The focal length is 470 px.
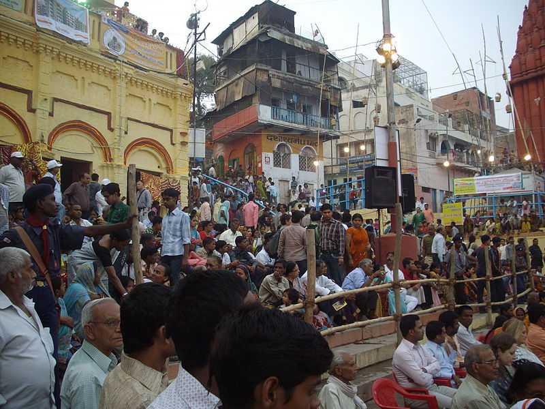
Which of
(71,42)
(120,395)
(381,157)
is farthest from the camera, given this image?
(71,42)

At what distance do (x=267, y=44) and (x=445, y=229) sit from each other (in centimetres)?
1886

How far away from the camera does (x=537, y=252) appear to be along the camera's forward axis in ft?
52.1

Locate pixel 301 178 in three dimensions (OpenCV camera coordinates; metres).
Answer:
(1.96, -1.77, 31.92)

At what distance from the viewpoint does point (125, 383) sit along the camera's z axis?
2.07 m

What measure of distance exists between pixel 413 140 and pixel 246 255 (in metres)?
27.9

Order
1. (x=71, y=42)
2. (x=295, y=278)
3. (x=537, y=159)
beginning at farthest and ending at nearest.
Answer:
(x=537, y=159) > (x=71, y=42) > (x=295, y=278)

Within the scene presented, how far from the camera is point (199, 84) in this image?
3709 cm

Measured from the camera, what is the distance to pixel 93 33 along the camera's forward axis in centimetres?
1490

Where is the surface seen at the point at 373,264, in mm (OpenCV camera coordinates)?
(2118, 1262, 9883)

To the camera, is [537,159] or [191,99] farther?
[537,159]

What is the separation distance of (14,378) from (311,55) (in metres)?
32.6

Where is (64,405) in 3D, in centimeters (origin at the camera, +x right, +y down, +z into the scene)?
(-105, 102, 239)

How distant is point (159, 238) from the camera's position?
10.4m

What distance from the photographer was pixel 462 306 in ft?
24.7

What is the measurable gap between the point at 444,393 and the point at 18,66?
13317mm

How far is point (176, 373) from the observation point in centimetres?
456

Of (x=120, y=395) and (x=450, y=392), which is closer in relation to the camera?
(x=120, y=395)

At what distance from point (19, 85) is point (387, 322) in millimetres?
11600

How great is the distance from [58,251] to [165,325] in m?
2.34

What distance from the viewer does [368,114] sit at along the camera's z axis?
123 feet

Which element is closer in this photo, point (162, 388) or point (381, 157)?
point (162, 388)

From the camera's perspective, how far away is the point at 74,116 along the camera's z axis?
1440 centimetres
